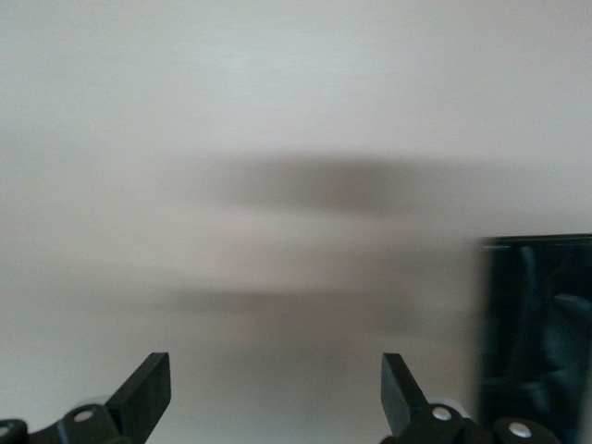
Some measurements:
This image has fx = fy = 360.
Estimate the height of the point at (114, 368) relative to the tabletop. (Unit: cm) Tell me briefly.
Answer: Its height is 0.0 centimeters.
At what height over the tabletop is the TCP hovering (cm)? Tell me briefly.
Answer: The tips are 7.1 centimeters up.
